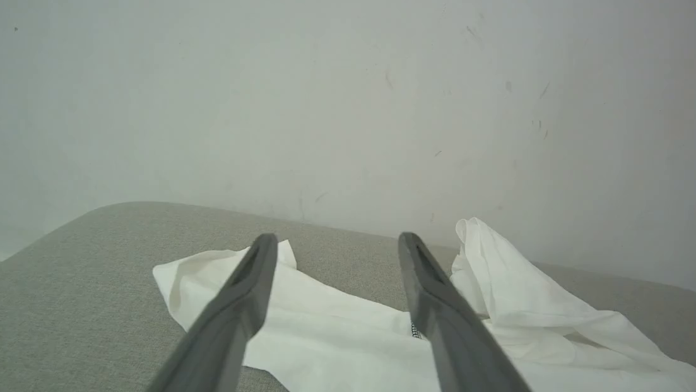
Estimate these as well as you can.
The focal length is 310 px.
What's the length of the vector from the point at (x=318, y=283) to the point at (x=313, y=94) in inches? Roughly is fine.
=> 13 inches
What's the length of the vector from the point at (x=596, y=180) to the point at (x=42, y=132) in inches? Roughly is fine.
=> 41 inches
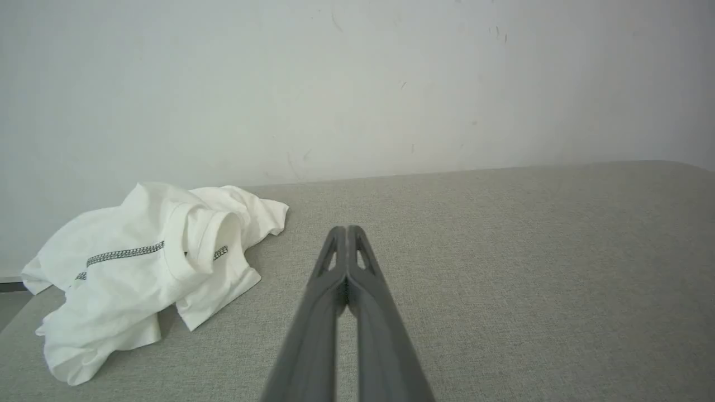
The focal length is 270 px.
What's the length of the vector from the point at (x=558, y=241) to the point at (x=314, y=159) in inches? Roughly is fine.
=> 17 inches
What's the length of the vector from the point at (x=553, y=181) to the point at (x=437, y=105) in inches? Roughly is fine.
=> 9 inches
